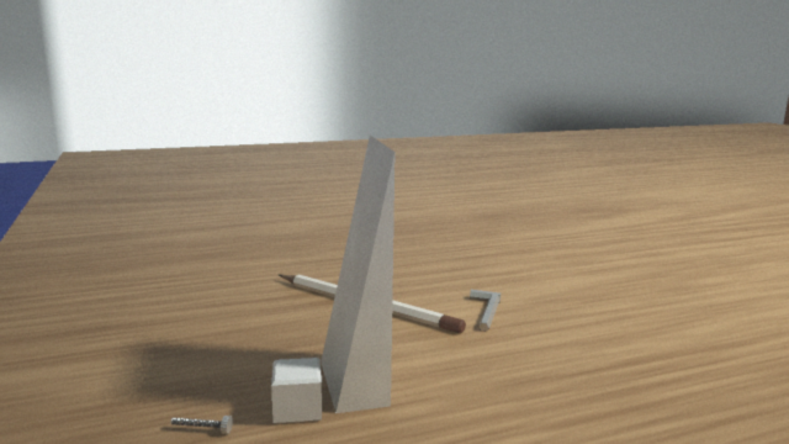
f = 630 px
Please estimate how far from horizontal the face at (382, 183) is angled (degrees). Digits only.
79
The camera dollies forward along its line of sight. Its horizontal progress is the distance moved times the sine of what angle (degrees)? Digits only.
74
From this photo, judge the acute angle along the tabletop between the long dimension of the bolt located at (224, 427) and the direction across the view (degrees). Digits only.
5
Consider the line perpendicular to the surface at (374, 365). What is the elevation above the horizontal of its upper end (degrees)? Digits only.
0
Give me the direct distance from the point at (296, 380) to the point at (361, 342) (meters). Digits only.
0.03
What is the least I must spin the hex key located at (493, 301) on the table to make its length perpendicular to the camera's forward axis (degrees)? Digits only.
73
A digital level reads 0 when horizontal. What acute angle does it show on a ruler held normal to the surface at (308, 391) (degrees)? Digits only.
0
